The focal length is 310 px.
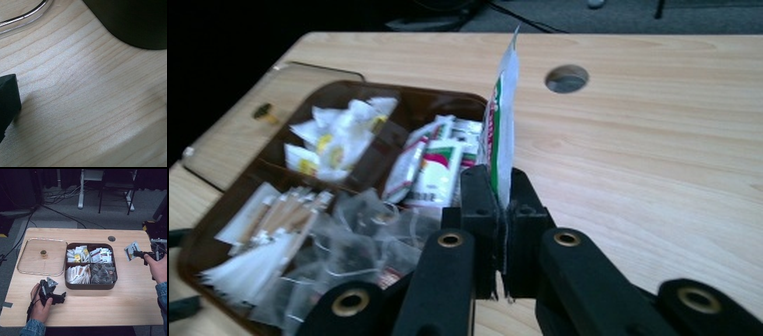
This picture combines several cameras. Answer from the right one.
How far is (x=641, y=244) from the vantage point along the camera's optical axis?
0.239m

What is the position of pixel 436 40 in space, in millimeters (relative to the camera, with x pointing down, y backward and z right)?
(-202, -480, -44)

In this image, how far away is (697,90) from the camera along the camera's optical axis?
302 mm

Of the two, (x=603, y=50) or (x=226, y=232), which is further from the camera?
(x=603, y=50)

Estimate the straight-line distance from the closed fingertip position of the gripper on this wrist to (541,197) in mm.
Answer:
184

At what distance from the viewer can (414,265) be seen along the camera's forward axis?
0.743 feet

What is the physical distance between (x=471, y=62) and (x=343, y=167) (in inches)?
8.99

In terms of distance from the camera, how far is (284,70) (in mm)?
556

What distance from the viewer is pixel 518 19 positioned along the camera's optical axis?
5.070 feet

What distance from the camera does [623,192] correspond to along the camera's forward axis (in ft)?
0.873

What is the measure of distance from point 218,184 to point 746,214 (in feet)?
1.940

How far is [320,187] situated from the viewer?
0.305m

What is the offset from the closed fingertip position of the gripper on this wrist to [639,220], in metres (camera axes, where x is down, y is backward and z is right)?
(0.037, -0.138, 0.134)

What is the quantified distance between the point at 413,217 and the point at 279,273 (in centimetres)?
12.4

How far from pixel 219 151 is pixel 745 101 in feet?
2.182

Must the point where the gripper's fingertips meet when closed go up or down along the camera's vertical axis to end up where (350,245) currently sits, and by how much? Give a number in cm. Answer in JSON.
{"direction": "down", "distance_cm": 5.4}

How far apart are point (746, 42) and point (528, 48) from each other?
0.230m

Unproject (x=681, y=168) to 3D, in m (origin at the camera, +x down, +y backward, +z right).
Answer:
(0.001, -0.264, 0.188)

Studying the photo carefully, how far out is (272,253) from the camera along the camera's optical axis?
26.3 cm

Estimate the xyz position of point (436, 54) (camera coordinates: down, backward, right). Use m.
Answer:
(-0.169, -0.456, -0.042)

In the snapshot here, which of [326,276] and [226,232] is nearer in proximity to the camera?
[326,276]

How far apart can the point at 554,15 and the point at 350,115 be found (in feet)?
4.742

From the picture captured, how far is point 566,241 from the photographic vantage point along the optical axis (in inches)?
2.78

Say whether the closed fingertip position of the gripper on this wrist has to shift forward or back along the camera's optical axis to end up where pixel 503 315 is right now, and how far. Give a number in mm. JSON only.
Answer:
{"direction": "forward", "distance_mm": 126}

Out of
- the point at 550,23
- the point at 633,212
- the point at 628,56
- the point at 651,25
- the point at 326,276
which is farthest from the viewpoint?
the point at 550,23

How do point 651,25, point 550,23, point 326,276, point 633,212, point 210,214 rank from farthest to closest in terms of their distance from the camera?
point 550,23 > point 651,25 > point 210,214 > point 633,212 > point 326,276

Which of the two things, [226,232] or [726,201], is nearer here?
[726,201]
